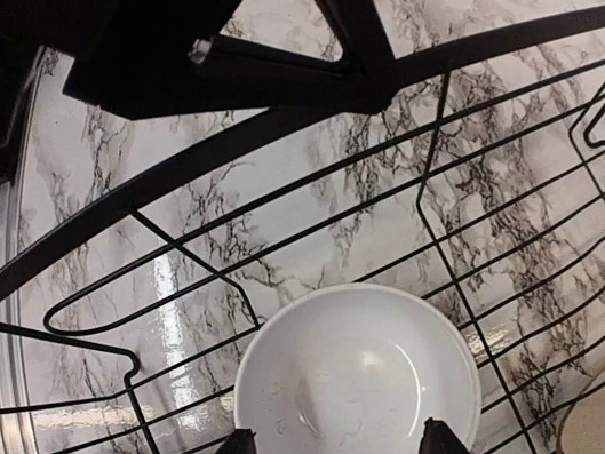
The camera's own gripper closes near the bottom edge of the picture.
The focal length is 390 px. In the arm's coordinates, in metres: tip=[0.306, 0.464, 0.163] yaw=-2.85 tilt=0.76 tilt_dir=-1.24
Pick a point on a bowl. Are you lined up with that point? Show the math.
Bowl: pixel (344, 374)
Spot straight below the gripper: (342, 399)
Offset right in the picture ≈ 0.001 m
Offset up in the picture ≈ 0.015 m
Picture right, in the arm's axes = (cos(yaw), sin(yaw)) = (cos(-2.85), sin(-2.85)) = (-0.958, -0.287)
Picture up, in the arm's axes = (-sin(yaw), cos(yaw)) = (0.287, -0.958)
Move = offset right * picture right + offset up * picture up = 0.001 * (-0.958, -0.287) + 0.015 * (0.287, -0.958) = (0.003, -0.015) m
Target = tip + move = (0.306, 0.464) + (0.003, -0.015) = (0.309, 0.449) m
Length of the move = sqrt(0.003^2 + (-0.015)^2) = 0.015 m
Lined up (within 0.02 m)? 0.015 < 0.02, so yes
